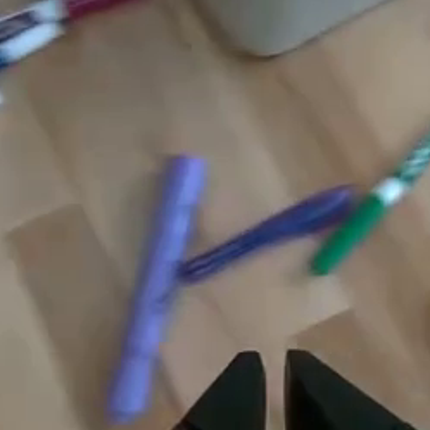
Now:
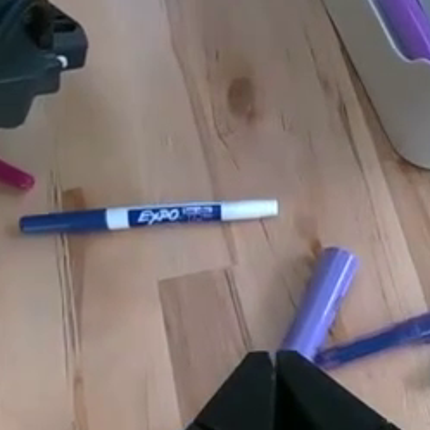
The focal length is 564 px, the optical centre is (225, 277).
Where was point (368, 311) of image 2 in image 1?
[228, 213]
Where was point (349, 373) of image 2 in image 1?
[224, 280]
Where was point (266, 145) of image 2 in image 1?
[93, 63]
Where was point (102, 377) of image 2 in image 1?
out of view
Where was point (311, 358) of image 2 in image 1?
[182, 278]
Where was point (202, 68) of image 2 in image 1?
out of view
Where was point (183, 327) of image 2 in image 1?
[42, 278]
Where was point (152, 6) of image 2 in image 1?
out of view
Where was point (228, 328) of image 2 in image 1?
[91, 268]
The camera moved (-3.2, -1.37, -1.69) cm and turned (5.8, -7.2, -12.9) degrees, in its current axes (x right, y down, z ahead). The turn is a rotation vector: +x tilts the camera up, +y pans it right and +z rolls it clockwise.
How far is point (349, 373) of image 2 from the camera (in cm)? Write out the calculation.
Match in image 1: (224, 280)
Lens distortion: small
Corrected for the turn = (224, 280) rotated by (-5.8, 7.2, 12.9) degrees = (288, 345)
Shift in x = 288 − 349 = -61 px
Pixels from centre = 288 − 225 = 63 px
Depth = (focal length × move right − pixels from centre × move ahead) / shift = (564 × (-3.2) − 63 × (-1.69)) / (-61) = (-1804.8 − (-106.47)) / (-61) = -1698.33 / (-61) = 27.8 cm
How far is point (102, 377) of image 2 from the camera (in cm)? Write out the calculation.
Match in image 1: out of view, so can't triangulate
Estimated depth ≈ 28.0 cm
